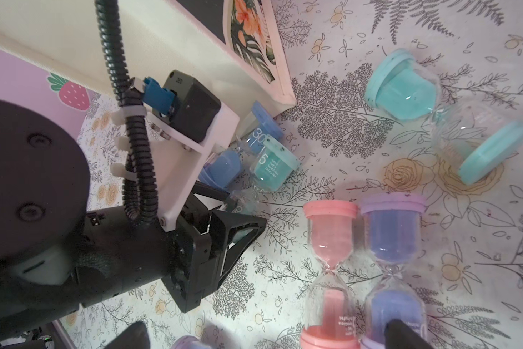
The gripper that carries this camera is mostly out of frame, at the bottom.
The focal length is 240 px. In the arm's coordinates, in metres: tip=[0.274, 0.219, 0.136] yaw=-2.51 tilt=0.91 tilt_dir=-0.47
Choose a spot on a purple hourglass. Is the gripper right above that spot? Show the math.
Purple hourglass: at (391, 267)
Spot straight below the gripper: (332, 314)
Error right in the image ~ 0.042 m
Error up in the image ~ 0.031 m
Image right, in the arm's axes = (cos(yaw), sin(yaw)) = (cos(-2.51), sin(-2.51)) = (-0.807, -0.590)
Image up, in the arm's axes = (-sin(yaw), cos(yaw)) = (0.590, -0.807)
Move = error right * image right + error up * image up = 0.042 * (-0.807, -0.590) + 0.031 * (0.590, -0.807) = (-0.016, -0.050) m
Target = tip + move = (0.274, 0.219) + (-0.016, -0.050) = (0.258, 0.169) m
Distance to move = sqrt((-0.016)**2 + (-0.050)**2) = 0.052 m
Lined up (within 0.02 m)? 0.052 >= 0.02, so no
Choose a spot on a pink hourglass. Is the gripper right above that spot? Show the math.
Pink hourglass: at (330, 273)
Spot straight below the gripper: (332, 314)
Error right in the image ~ -0.001 m
Error up in the image ~ 0.028 m
Image right, in the arm's axes = (cos(yaw), sin(yaw)) = (cos(-2.51), sin(-2.51)) = (-0.807, -0.590)
Image up, in the arm's axes = (-sin(yaw), cos(yaw)) = (0.590, -0.807)
Move = error right * image right + error up * image up = -0.001 * (-0.807, -0.590) + 0.028 * (0.590, -0.807) = (0.017, -0.022) m
Target = tip + move = (0.274, 0.219) + (0.017, -0.022) = (0.291, 0.197) m
Distance to move = sqrt(0.017**2 + (-0.022)**2) = 0.028 m
Lined up (within 0.02 m)? 0.028 >= 0.02, so no
